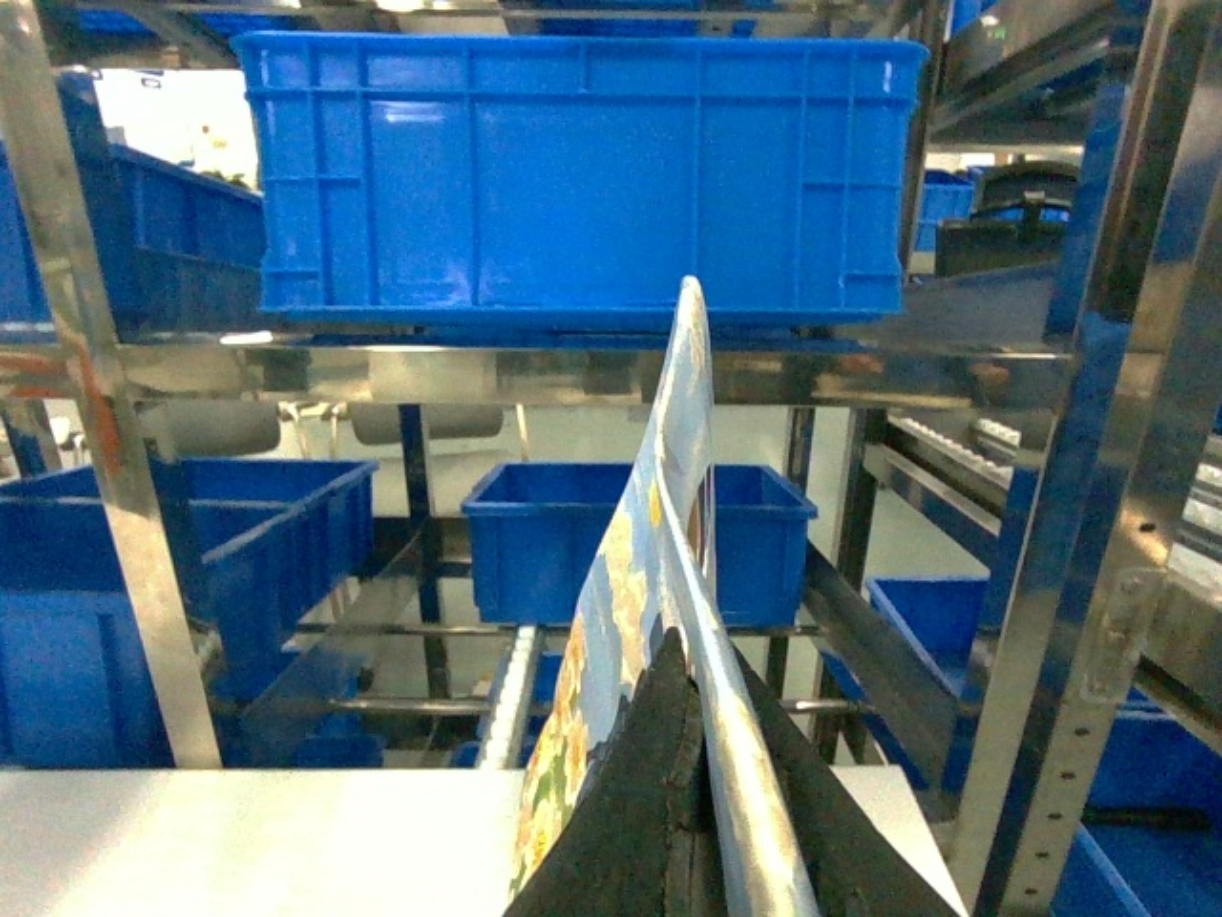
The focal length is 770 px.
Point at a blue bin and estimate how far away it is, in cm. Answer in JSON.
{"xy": [575, 172], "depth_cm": 46.1}
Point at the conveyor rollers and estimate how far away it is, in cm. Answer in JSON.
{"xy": [510, 698], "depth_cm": 84.3}
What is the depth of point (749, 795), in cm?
7.0
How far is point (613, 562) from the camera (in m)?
0.146
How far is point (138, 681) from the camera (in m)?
0.664
